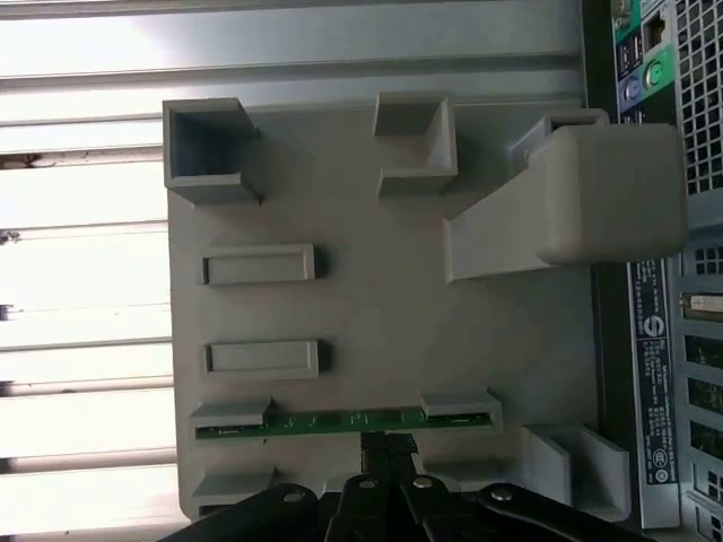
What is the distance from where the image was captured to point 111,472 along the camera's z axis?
23.2cm

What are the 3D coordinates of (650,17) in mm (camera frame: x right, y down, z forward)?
(129, -115, 196)

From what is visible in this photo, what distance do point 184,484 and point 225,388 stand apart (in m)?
0.054

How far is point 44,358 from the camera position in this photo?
0.232 metres

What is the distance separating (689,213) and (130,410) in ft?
0.906

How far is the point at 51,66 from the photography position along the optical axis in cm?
23.6

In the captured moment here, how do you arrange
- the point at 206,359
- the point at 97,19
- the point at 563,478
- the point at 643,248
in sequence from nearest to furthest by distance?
the point at 643,248
the point at 563,478
the point at 206,359
the point at 97,19

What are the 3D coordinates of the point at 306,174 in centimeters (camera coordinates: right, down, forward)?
(-2.7, -5.3, 22.9)

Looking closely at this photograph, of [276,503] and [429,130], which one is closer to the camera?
[276,503]

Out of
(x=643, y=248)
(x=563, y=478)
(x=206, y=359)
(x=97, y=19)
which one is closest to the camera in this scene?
(x=643, y=248)

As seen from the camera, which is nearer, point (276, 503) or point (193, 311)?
point (276, 503)

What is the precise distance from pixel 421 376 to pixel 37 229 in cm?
21.5

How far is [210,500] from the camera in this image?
0.202 meters

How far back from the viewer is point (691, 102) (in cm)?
17.6

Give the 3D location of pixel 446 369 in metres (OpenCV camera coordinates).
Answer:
(0.045, 0.047, 0.229)

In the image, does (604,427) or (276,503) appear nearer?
(276,503)

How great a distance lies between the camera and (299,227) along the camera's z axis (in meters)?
0.229

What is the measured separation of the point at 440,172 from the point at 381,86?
7.6 cm

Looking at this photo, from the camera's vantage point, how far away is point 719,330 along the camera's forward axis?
0.190m

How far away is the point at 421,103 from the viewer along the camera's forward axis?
19.5 centimetres

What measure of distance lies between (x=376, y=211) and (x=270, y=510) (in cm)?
15.7

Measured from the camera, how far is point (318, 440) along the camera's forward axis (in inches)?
8.94

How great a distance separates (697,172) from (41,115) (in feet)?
1.023
